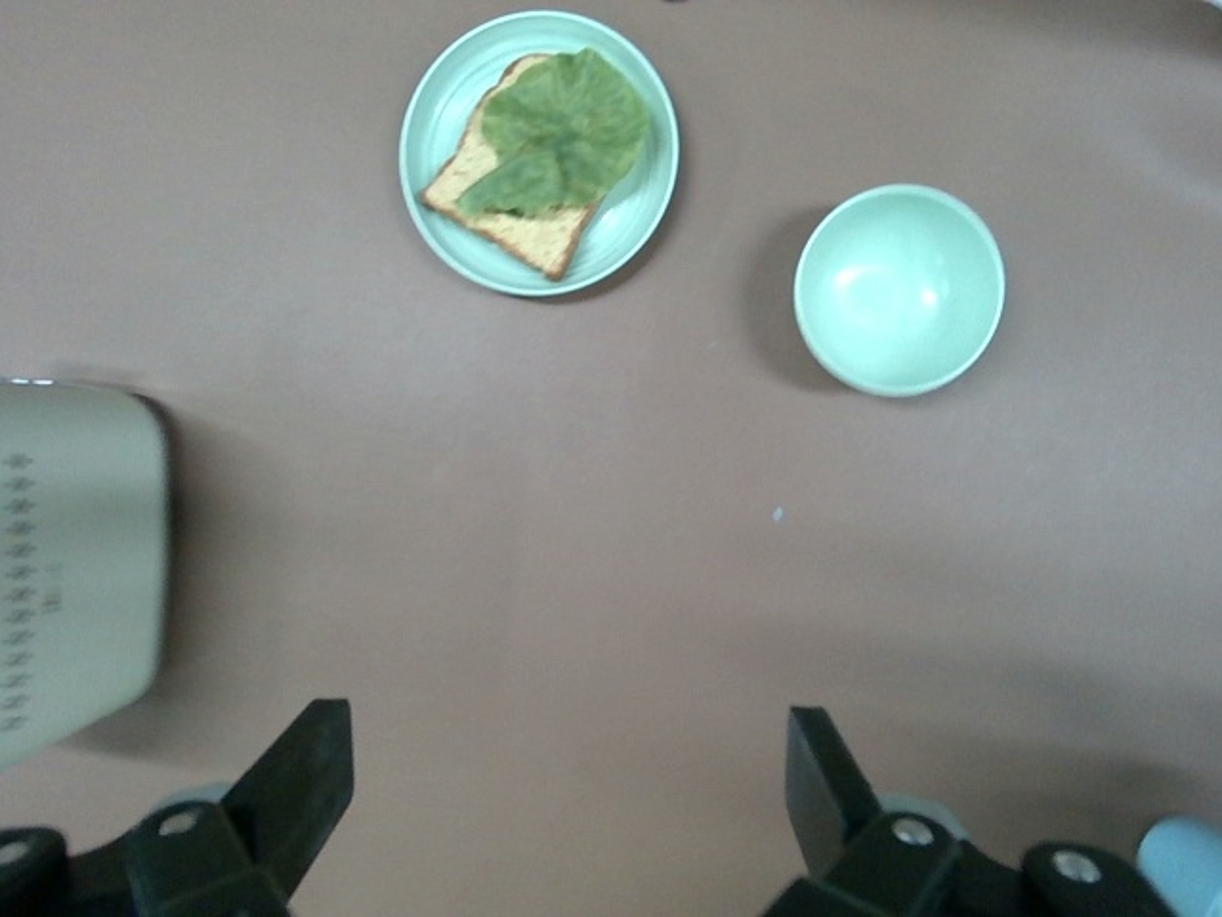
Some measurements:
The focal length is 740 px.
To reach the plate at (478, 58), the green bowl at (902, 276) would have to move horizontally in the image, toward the left.
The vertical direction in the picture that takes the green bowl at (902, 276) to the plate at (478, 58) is up.
